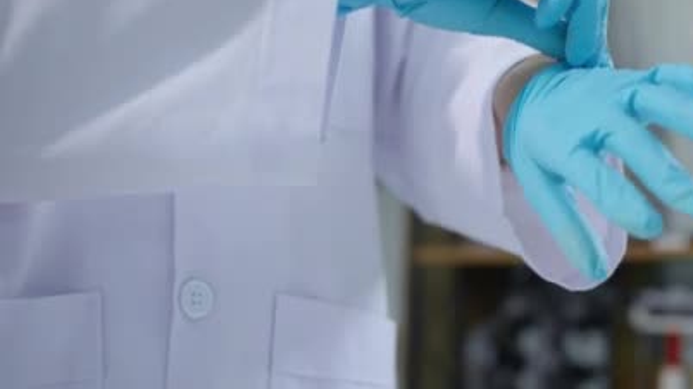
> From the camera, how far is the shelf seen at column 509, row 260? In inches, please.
approximately 98.7 inches
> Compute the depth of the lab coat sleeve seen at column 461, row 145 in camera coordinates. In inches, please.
approximately 47.3 inches
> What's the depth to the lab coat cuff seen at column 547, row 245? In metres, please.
approximately 1.180 metres
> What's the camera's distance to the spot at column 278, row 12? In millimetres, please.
approximately 1038 millimetres
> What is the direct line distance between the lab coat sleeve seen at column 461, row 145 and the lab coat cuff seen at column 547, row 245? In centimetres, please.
approximately 10.6 centimetres
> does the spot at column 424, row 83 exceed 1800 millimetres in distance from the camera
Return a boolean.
false
